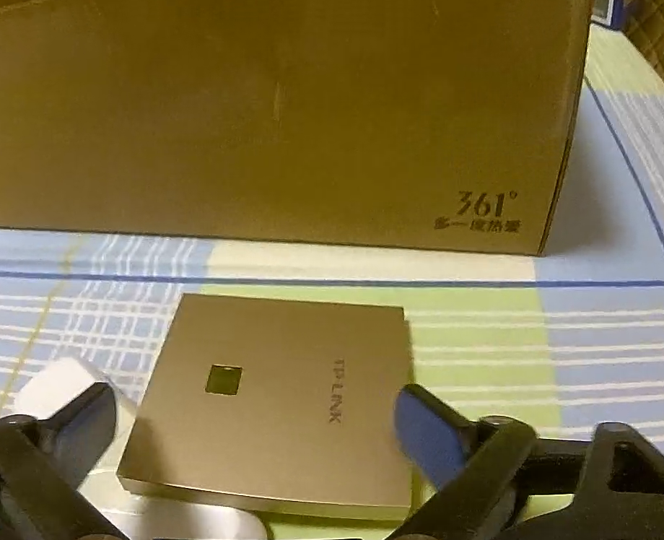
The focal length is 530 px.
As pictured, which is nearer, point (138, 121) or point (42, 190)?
point (138, 121)

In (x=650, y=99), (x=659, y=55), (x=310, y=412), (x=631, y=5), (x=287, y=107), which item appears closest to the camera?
(x=310, y=412)

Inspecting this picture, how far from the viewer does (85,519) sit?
6.0 centimetres

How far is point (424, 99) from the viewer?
7.04 inches

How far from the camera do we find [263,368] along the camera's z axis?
180 mm

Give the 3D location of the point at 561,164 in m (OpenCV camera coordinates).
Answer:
(0.089, -0.039, 0.192)

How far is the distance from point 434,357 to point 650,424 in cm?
9.0

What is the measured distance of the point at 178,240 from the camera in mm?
251

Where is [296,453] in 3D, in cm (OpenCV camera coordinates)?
(-1.0, 5.5, 15.7)

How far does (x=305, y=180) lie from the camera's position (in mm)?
214

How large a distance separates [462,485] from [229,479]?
0.308ft

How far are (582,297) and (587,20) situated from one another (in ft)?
0.37

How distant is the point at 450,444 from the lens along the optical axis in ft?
0.34

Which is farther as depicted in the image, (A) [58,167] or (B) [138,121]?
(A) [58,167]

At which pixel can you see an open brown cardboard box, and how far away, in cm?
[229,110], 19.2 cm

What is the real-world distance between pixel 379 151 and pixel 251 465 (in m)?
0.12

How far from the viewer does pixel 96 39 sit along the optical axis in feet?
0.56

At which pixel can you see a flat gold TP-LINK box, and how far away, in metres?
(273, 399), 0.171 metres

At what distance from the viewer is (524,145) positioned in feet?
0.61
